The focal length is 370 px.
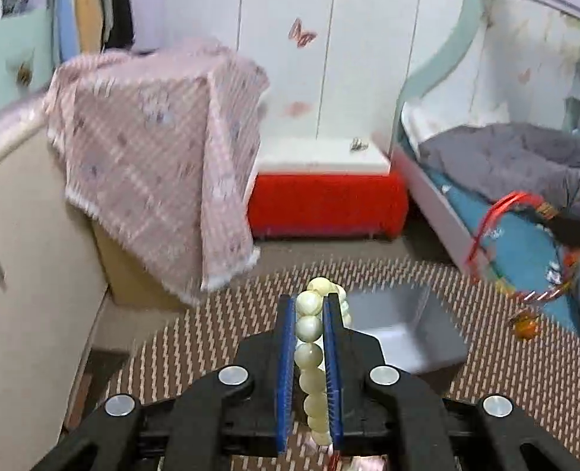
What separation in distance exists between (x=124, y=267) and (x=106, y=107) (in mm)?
547

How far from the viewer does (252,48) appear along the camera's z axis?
1.438m

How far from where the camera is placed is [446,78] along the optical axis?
1.549m

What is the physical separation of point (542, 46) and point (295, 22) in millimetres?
1340

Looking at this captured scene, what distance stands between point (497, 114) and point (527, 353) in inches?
68.46

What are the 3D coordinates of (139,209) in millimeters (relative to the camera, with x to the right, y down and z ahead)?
(-436, -71, 1003)

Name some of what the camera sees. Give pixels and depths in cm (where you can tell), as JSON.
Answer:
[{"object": "cord bracelet", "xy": [502, 227]}, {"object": "cream bead bracelet", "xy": [311, 363]}, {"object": "grey open box", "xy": [410, 331]}, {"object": "round brown dotted table", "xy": [544, 410], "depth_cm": 27.4}]

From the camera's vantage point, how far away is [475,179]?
1.223 m

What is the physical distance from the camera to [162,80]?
82.9cm

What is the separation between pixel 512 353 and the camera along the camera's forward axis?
0.339 meters

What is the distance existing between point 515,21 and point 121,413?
6.826ft

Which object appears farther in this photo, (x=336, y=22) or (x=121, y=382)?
(x=336, y=22)

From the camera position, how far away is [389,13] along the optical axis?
137.5cm

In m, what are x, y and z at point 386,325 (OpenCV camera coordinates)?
(0.098, 0.093, 0.360)

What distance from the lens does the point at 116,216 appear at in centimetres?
101.5

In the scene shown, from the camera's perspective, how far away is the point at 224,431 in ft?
0.211

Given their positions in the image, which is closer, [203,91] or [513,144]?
[203,91]
